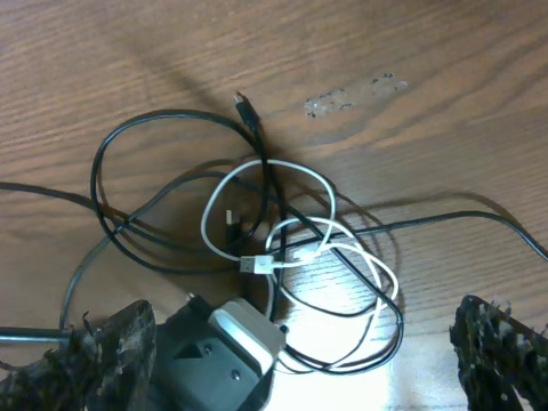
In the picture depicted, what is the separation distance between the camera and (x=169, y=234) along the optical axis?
1.119 feet

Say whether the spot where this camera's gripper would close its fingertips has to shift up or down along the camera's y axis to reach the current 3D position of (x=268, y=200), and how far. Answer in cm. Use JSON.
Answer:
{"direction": "up", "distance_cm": 3.9}

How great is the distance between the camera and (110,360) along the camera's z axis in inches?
3.20

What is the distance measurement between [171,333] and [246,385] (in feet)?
0.160

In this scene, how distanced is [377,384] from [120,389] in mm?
293

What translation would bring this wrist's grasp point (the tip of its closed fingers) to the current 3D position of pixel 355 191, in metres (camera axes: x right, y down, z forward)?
(0.061, -0.046, 0.206)

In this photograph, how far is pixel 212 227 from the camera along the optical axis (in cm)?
33.2

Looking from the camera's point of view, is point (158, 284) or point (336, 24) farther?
point (158, 284)

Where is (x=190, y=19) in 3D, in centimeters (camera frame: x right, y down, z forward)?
(-6.8, -15.2, 30.6)

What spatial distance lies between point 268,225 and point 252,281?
0.053 metres

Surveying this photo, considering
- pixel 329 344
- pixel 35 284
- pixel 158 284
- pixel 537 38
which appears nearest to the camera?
pixel 537 38

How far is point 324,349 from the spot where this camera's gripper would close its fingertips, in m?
0.256

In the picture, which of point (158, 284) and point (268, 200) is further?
point (158, 284)

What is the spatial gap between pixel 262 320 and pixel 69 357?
0.153 metres

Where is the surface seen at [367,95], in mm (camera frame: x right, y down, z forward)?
(74, -87, 287)

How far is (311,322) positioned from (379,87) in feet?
0.678

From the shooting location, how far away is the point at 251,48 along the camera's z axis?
29.9 cm

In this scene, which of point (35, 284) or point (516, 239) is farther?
point (35, 284)

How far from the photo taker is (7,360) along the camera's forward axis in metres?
0.403

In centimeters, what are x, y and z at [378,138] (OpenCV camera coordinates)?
(8.4, -5.3, 29.0)

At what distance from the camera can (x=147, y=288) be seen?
0.355m

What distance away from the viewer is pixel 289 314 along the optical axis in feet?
1.084

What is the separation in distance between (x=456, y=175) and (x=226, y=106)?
0.194 meters

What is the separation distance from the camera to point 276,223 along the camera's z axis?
0.319m

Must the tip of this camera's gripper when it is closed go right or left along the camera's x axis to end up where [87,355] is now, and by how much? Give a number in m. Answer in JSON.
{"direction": "left", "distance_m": 0.042}

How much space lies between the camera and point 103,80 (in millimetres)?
330

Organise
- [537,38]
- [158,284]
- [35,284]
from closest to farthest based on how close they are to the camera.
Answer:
[537,38], [158,284], [35,284]
